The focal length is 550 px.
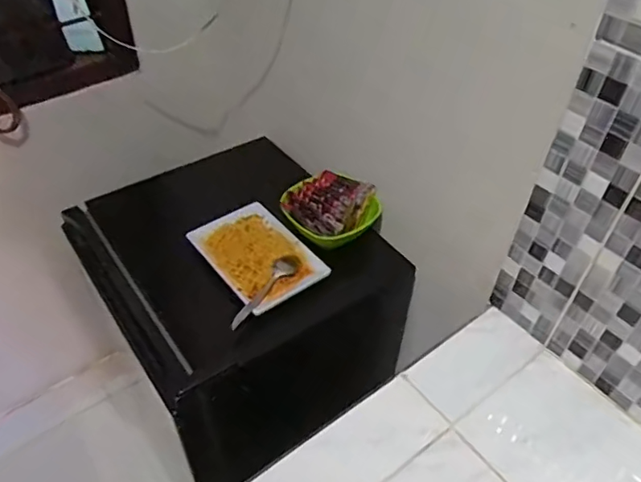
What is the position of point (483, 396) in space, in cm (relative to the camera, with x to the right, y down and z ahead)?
(20.9, 19.9, 69.3)

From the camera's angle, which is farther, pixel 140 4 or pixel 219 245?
pixel 140 4

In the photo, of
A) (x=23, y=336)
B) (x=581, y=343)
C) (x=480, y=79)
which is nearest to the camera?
(x=581, y=343)

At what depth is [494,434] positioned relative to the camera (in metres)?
0.656

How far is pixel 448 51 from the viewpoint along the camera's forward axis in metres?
1.040

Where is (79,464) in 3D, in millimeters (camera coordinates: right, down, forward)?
(-739, 685, 1647)

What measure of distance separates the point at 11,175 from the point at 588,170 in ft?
3.633

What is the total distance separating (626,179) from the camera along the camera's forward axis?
0.562 metres

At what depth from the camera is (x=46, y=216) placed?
130.8cm

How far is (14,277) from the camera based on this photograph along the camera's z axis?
1.343m

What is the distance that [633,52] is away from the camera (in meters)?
0.507

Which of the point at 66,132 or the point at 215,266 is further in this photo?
the point at 66,132

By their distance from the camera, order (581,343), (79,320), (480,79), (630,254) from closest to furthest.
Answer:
(630,254), (581,343), (480,79), (79,320)

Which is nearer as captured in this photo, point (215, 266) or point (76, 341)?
point (215, 266)

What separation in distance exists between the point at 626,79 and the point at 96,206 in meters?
0.827

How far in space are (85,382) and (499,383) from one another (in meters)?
1.285

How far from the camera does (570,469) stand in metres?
0.631

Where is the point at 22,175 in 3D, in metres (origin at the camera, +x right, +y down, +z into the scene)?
(-0.640, -0.139, 1.176)

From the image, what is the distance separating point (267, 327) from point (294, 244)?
17.1cm

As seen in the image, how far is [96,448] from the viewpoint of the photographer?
1.672m

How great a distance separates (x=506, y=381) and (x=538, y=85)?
2.123 ft

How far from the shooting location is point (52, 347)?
1.469m

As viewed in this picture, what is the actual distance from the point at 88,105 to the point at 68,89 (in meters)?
0.046
